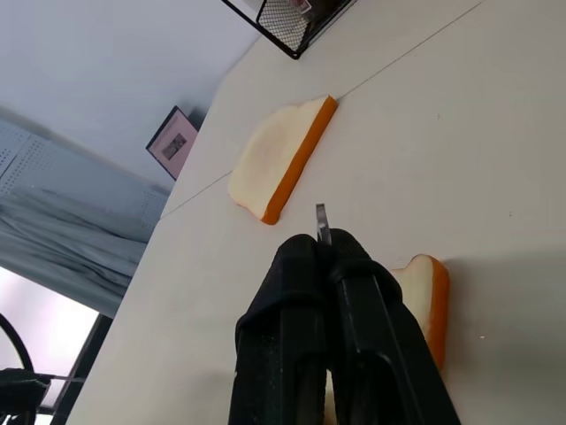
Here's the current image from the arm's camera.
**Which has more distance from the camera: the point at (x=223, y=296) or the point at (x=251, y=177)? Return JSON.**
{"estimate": "point at (x=251, y=177)"}

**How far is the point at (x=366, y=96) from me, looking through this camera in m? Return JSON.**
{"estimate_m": 0.252}

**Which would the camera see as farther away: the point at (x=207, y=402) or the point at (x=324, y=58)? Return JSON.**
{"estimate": "point at (x=324, y=58)"}

